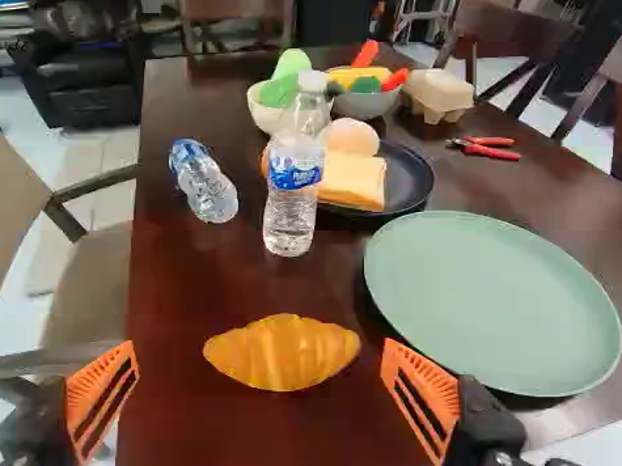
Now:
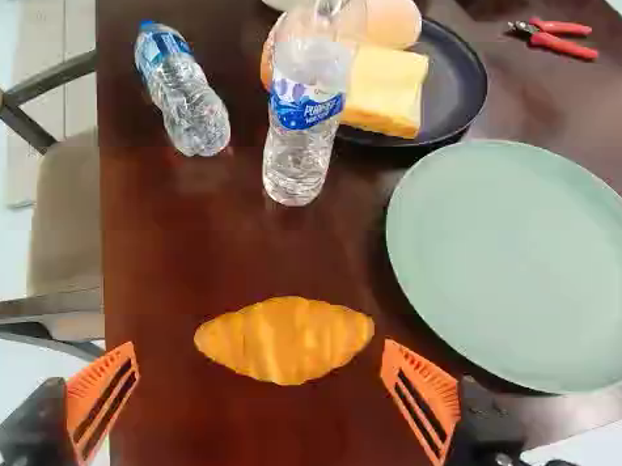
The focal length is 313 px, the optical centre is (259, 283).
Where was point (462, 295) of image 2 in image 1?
[435, 320]
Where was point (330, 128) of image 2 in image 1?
[312, 196]
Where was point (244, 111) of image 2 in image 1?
[247, 198]
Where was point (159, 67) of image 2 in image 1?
[186, 164]
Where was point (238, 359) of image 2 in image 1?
[242, 363]
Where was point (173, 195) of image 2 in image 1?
[190, 249]
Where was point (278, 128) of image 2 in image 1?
[274, 192]
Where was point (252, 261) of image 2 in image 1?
[254, 296]
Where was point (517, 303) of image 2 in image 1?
[484, 326]
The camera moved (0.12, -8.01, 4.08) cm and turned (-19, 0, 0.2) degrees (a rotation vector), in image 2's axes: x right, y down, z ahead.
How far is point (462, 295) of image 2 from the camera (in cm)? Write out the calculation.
In image 1: (435, 320)
Lens distortion: small
Corrected for the turn = (435, 320) rotated by (19, 0, -0.2) degrees = (438, 214)
Shift in y = 214 - 295 = -81 px
Pixels from centre = 214 - 283 = -69 px
Depth = (focal length × move down - pixels from centre × move ahead) / shift = (313 × (-8.01) - (-69) × 4.08) / (-81) = (-2507.13 - (-281.52)) / (-81) = -2225.61 / (-81) = 27.5 cm
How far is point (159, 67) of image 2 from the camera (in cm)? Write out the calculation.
In image 1: (186, 164)
Lens distortion: small
Corrected for the turn = (186, 164) rotated by (19, 0, -0.2) degrees = (169, 22)
Shift in y = 22 - 67 = -45 px
Pixels from centre = 22 - 283 = -261 px
Depth = (focal length × move down - pixels from centre × move ahead) / shift = (313 × (-8.01) - (-261) × 4.08) / (-45) = (-2507.13 - (-1064.88)) / (-45) = -1442.25 / (-45) = 32.0 cm
